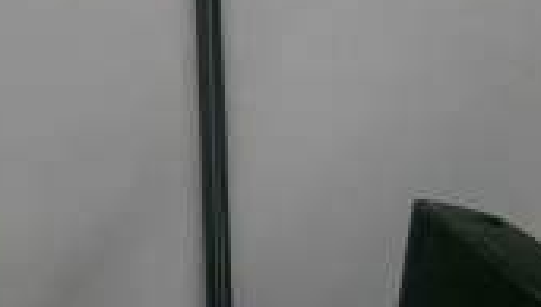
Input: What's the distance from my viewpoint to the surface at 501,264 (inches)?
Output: 3.5 in
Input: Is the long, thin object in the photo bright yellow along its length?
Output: No, it is dark, nearly black.
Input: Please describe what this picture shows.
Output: The picture shows a thin, dark, rod-like object against a plain grey surface, with part of a black object visible in the lower right corner.
